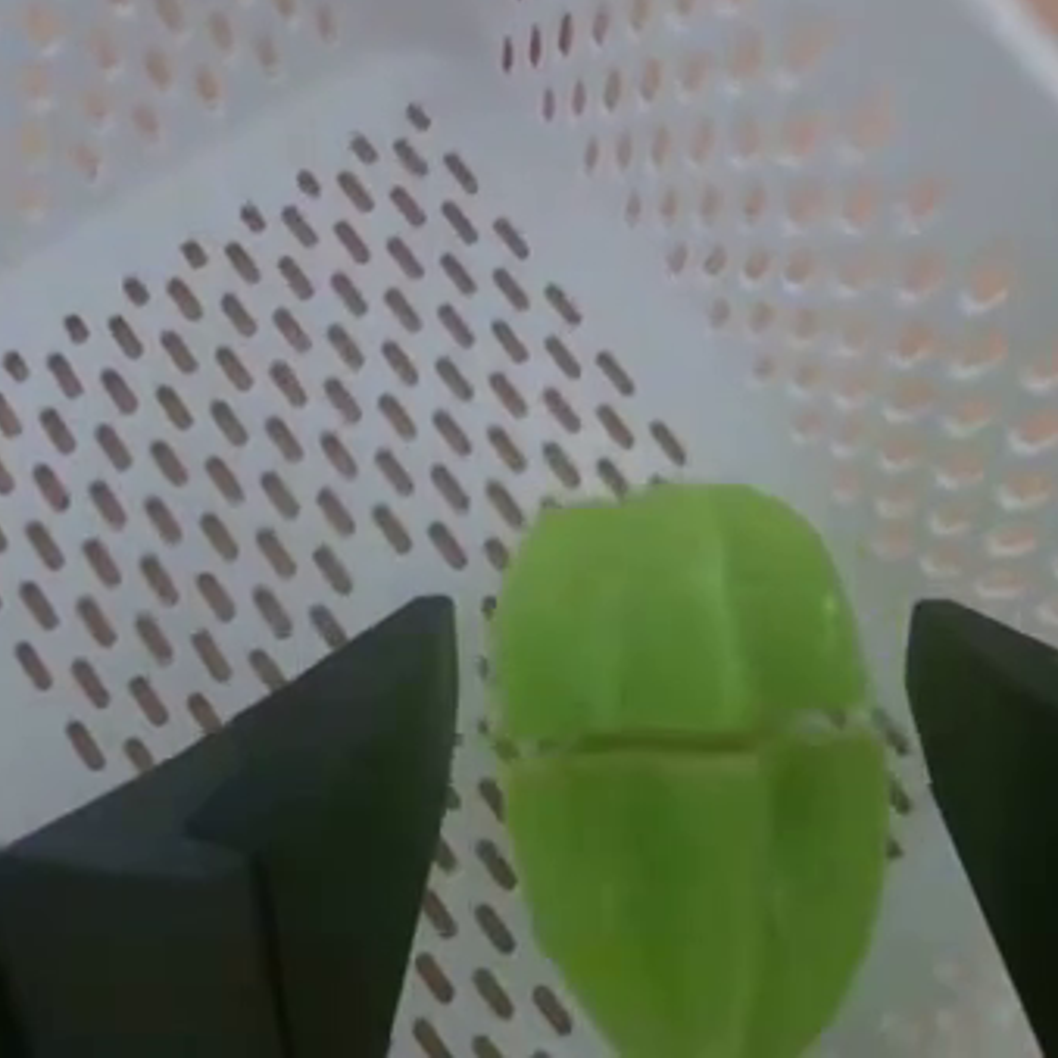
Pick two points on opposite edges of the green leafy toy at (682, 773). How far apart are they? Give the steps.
Real size ≈ 4.8 cm
Edge pixels: (507, 787), (880, 759)
Size in pixels = √((880 - 507)² + (787 - 759)²) = 374 px
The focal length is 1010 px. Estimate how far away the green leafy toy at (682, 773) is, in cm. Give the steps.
Distance from the camera = focal length × real size / size in pixels = 1010 × 4.8 / 374 = 13.0 cm
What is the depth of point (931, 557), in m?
0.150
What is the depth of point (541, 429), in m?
0.165
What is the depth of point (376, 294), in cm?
16.6
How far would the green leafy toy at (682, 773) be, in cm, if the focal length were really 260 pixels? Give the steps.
Distance from the camera = focal length × real size / size in pixels = 260 × 4.8 / 374 = 3.3 cm
